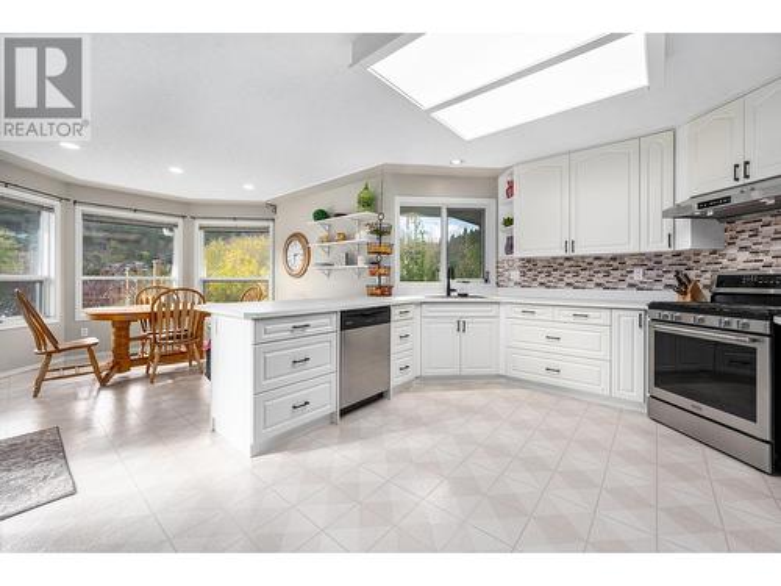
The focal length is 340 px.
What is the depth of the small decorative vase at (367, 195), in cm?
387.9
